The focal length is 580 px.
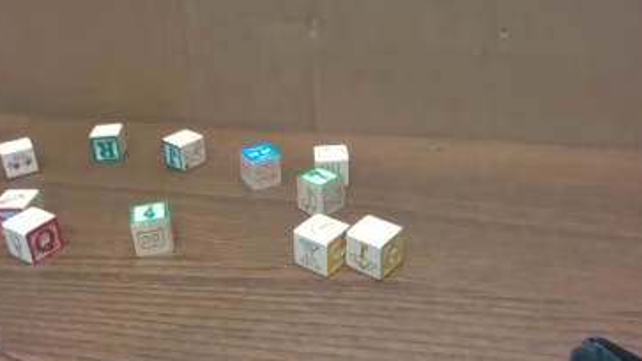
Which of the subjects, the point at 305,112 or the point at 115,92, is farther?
the point at 115,92

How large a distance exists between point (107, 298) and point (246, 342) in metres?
0.11

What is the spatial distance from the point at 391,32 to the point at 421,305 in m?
0.30

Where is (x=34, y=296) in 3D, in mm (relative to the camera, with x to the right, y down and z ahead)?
(-205, 83, 402)

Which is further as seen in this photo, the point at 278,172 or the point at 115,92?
the point at 115,92

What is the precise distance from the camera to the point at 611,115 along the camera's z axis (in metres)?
0.57

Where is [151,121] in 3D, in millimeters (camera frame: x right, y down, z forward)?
(-212, -74, 704)

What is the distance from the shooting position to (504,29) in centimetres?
55.1

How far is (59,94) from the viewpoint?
0.73 meters

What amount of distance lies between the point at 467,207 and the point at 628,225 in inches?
4.77

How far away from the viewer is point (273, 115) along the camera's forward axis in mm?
654

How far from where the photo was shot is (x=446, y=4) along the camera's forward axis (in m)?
0.55

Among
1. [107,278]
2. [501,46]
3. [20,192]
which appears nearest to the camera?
[107,278]

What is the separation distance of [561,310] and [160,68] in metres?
0.50

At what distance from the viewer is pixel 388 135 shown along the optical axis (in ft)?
2.07

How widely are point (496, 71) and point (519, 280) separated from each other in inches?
9.71

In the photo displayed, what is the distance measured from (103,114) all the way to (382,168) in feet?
1.26

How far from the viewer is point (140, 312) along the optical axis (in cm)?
38.4

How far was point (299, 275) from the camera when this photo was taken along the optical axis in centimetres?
41.6

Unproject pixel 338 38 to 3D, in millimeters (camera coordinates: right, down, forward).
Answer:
(18, -148, 594)

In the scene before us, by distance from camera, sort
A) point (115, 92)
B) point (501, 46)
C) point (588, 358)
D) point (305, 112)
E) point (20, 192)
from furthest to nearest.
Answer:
point (115, 92) > point (305, 112) > point (501, 46) > point (20, 192) > point (588, 358)

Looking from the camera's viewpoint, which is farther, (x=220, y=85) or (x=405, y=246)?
(x=220, y=85)

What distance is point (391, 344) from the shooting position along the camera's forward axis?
0.35 m
